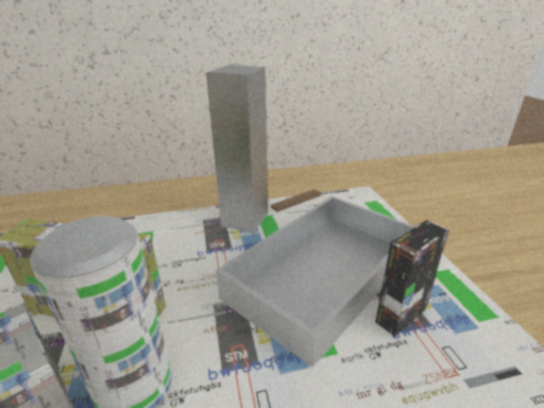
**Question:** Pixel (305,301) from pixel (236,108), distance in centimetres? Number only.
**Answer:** 20.1

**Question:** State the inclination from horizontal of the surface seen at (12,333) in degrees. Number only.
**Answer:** 0

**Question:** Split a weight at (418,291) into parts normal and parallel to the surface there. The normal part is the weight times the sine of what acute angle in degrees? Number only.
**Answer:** 0

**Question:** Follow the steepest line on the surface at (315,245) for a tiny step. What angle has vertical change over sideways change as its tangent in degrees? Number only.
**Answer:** 0

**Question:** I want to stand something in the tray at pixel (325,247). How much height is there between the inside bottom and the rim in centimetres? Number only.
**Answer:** 3.0

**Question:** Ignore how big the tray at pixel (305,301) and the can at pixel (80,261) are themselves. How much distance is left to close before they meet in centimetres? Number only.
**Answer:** 7.3

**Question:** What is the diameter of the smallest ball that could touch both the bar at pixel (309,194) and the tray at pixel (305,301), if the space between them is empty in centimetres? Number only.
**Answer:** 5.4

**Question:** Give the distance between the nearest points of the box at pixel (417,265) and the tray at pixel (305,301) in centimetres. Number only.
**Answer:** 1.5

